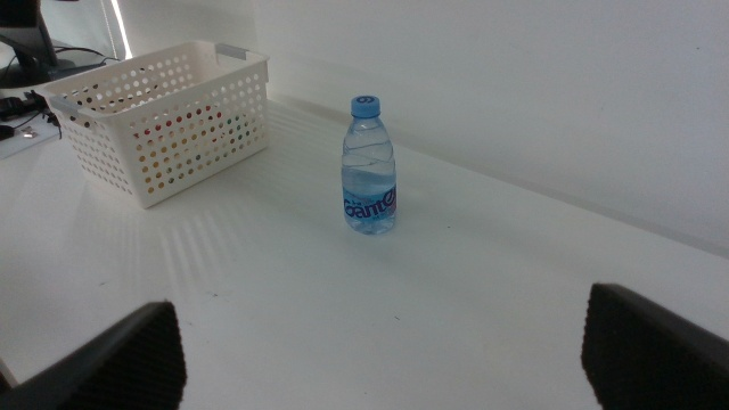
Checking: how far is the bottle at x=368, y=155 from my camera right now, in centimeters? about 58.0 cm
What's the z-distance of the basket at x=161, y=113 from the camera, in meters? about 0.661 m
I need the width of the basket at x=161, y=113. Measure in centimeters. about 27.8 cm
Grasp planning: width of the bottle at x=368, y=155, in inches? about 2.4 in
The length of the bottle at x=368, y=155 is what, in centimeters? about 16.8 cm
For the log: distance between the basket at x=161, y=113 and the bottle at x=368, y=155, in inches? about 11.1 in
